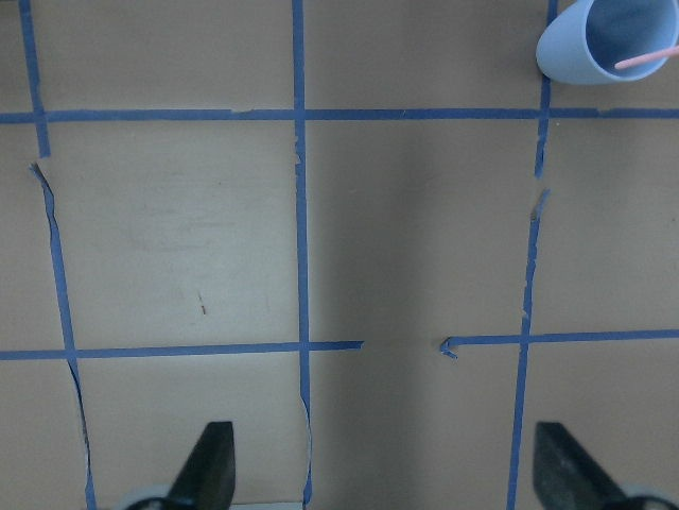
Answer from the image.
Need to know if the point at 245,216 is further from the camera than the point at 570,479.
yep

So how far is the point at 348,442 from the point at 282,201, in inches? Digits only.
11.1

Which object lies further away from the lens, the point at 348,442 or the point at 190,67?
point at 348,442

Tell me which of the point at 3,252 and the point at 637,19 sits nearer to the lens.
point at 637,19

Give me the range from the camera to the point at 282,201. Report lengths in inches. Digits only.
19.3

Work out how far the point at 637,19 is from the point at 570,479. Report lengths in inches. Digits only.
17.0

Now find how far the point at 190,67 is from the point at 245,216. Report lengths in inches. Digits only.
5.8

